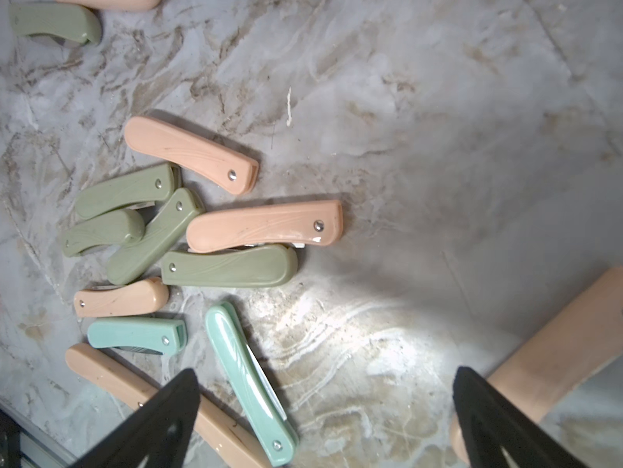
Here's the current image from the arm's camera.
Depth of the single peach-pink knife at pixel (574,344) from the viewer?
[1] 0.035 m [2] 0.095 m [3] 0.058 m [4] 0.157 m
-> [2]
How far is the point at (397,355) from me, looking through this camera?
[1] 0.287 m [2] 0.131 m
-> [2]
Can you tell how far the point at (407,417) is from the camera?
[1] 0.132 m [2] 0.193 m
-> [1]
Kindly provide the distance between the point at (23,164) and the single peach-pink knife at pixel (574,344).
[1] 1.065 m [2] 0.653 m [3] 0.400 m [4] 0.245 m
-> [3]
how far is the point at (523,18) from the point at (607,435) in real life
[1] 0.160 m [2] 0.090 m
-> [1]
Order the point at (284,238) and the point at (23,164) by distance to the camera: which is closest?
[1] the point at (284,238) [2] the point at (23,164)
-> [1]
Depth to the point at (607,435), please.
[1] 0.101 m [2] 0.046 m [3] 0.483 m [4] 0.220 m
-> [1]
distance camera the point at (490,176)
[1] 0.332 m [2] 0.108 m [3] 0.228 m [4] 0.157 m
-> [2]
